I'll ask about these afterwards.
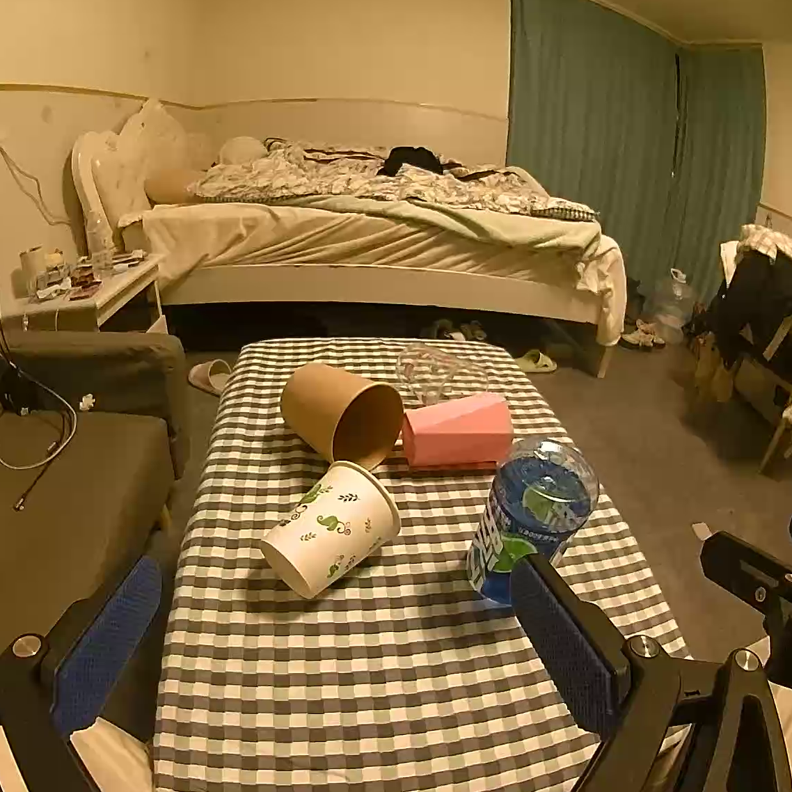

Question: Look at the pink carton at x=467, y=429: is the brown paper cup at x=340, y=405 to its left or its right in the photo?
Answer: left

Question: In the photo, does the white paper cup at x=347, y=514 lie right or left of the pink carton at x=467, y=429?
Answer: left

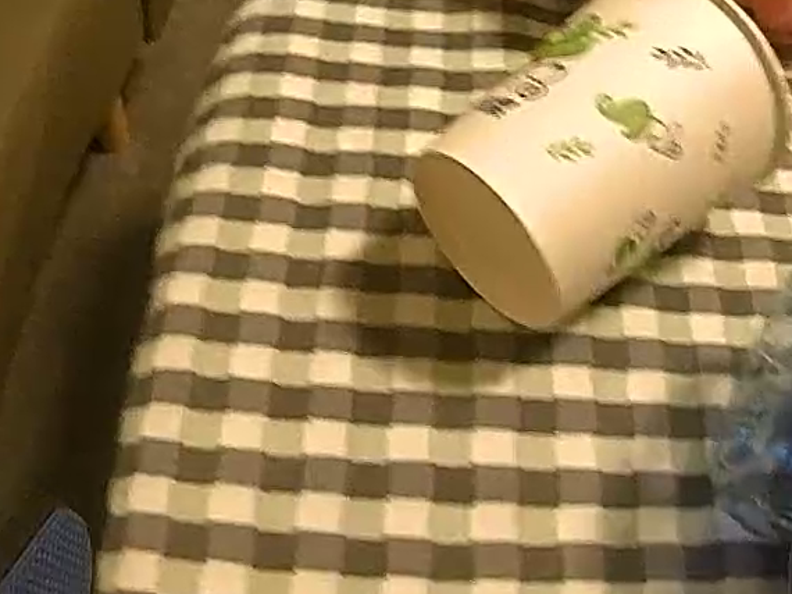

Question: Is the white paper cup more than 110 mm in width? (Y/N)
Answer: N.

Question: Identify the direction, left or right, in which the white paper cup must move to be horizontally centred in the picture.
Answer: left

